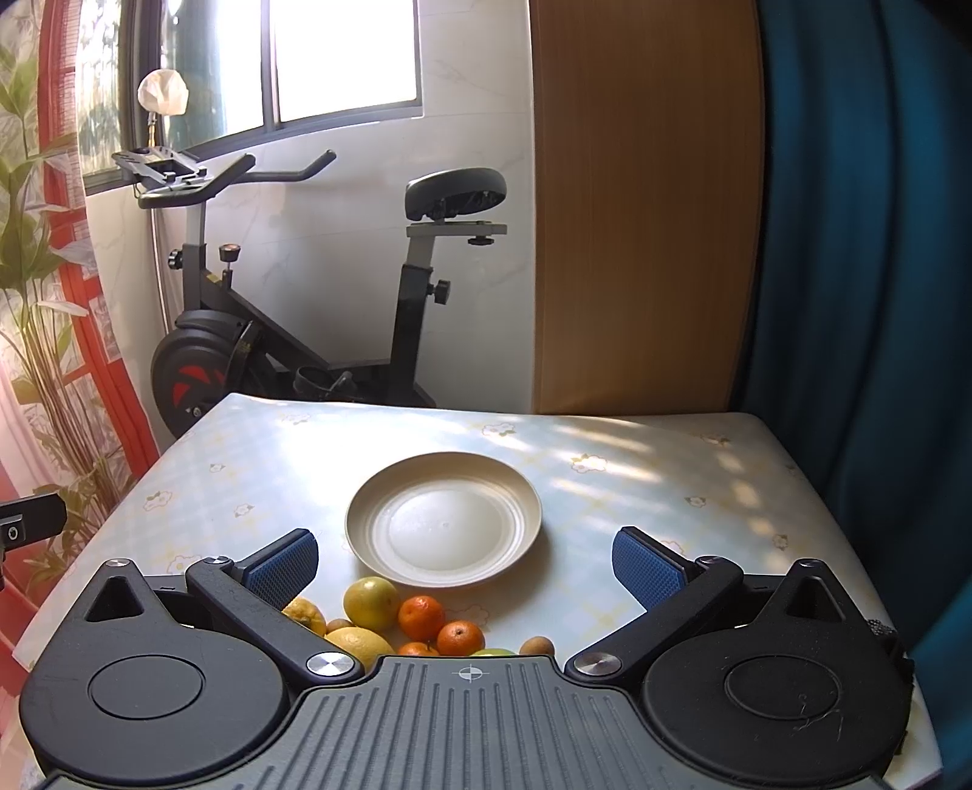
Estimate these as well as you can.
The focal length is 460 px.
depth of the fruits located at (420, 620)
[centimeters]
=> 33.5cm.
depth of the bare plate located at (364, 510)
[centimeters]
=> 46.6cm.
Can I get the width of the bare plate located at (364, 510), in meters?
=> It measures about 0.195m.
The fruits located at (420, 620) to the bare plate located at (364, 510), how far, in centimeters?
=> Roughly 16.3cm.
